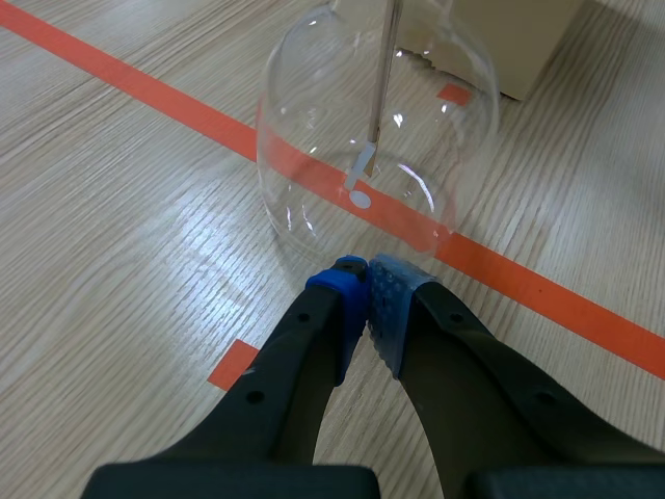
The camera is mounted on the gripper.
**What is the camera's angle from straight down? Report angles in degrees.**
32

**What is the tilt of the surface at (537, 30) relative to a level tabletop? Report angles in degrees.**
88

